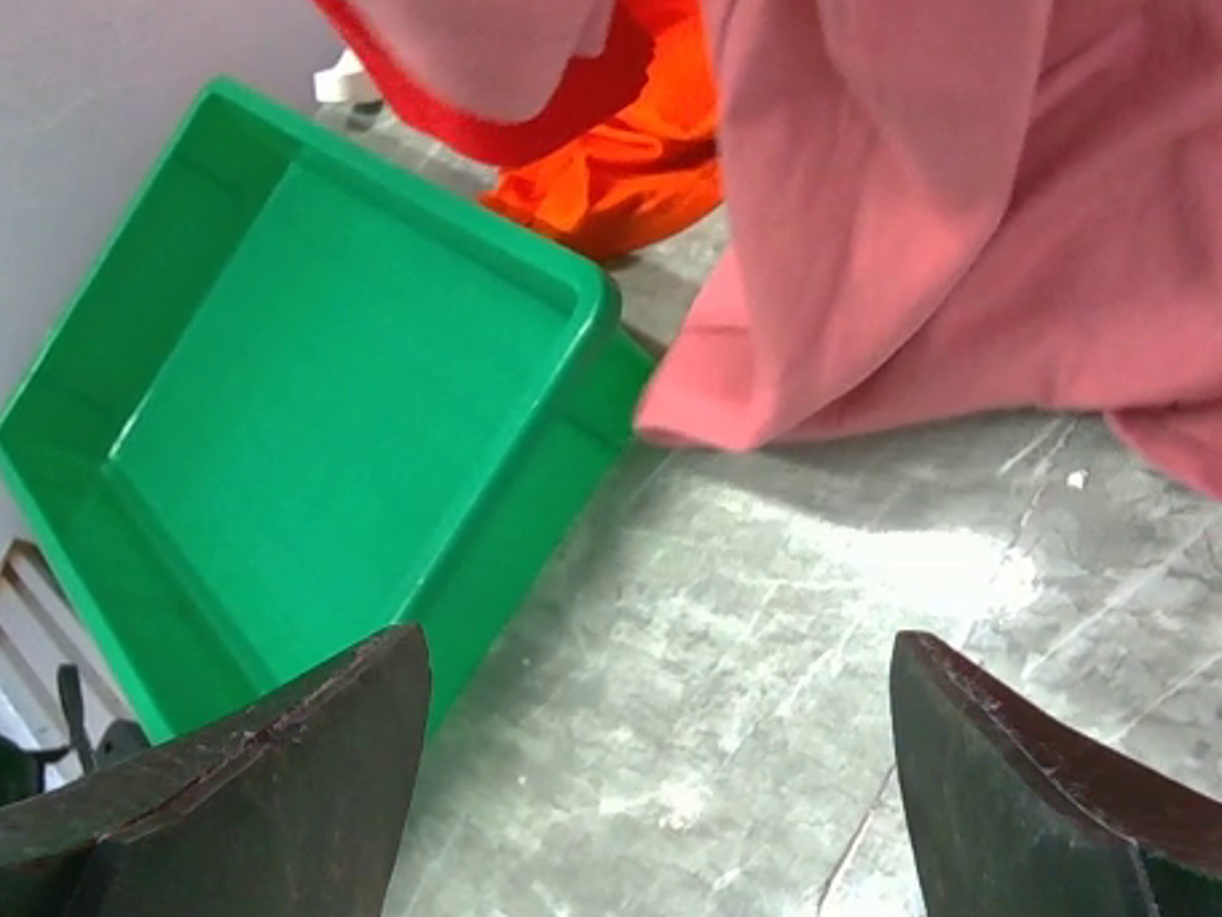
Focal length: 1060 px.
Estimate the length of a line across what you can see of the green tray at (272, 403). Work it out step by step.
Real size ~ 24.8 cm
Edges: (135, 715), (459, 197)
Apparent size = sqrt((459 - 135)**2 + (715 - 197)**2) = 611 px
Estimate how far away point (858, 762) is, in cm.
32.0
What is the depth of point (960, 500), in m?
0.33
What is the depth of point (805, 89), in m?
0.25
